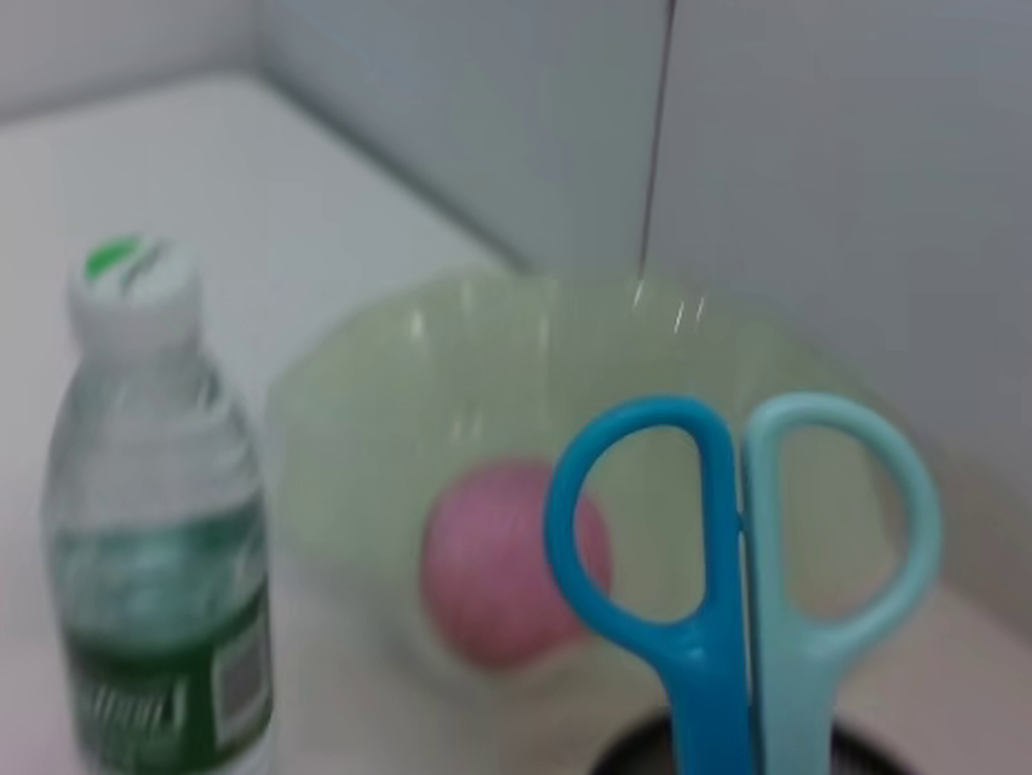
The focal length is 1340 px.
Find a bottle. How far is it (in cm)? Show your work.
Location: (152, 511)
Edges: (42, 515), (263, 503)
Size in the image = √((263 - 42)² + (515 - 503)²) = 221 px
Physical size ≈ 5.7 cm
Depth = focal length × physical size / size in the image = 1340 × 5.7 / 221 = 34.6 cm
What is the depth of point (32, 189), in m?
0.743
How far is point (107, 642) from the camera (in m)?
0.354
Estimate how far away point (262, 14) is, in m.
0.870
